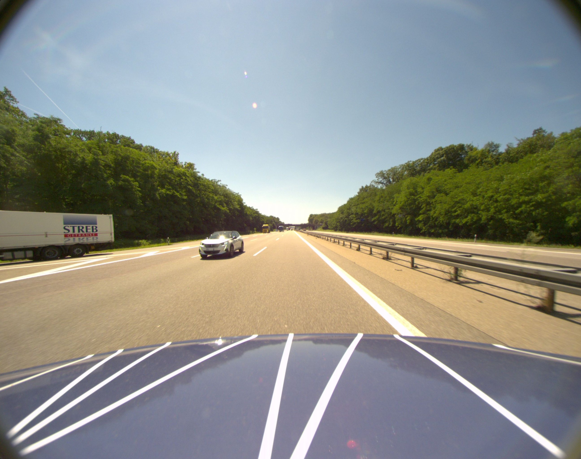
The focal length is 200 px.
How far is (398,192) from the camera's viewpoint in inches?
2198

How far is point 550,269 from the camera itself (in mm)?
8134

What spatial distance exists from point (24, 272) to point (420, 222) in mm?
53829

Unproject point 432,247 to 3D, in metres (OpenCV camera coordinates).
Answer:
(12.08, 1.36, 17.46)

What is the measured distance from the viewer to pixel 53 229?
14.3 m

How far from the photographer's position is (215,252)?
1119 cm

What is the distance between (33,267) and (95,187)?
18442 millimetres

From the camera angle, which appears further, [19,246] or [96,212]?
[96,212]

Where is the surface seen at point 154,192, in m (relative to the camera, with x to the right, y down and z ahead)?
(-22.97, -6.58, 34.12)

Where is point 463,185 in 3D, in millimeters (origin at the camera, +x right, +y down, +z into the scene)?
(32014, -8645, 38087)

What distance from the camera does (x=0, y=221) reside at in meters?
12.2

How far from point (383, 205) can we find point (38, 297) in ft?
206

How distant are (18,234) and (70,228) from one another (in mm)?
2427

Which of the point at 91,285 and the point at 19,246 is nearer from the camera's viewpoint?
the point at 91,285

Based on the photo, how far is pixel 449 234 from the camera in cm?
3959

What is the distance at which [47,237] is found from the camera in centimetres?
1400

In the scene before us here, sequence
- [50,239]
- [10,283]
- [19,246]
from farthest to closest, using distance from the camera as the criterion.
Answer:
1. [50,239]
2. [19,246]
3. [10,283]

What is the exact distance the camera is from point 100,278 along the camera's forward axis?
25.2 ft

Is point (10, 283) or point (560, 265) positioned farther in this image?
point (560, 265)

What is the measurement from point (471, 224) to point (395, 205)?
21.5m

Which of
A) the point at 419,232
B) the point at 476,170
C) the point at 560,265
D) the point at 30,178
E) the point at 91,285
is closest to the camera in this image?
the point at 91,285

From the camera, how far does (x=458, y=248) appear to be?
16806mm

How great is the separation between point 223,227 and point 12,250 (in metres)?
50.5
